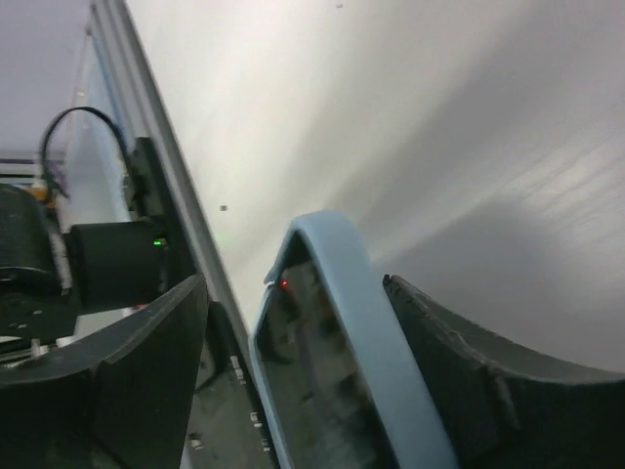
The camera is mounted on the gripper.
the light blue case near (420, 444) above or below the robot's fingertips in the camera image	Below.
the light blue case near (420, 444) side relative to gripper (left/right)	Right.
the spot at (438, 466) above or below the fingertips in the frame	Below.
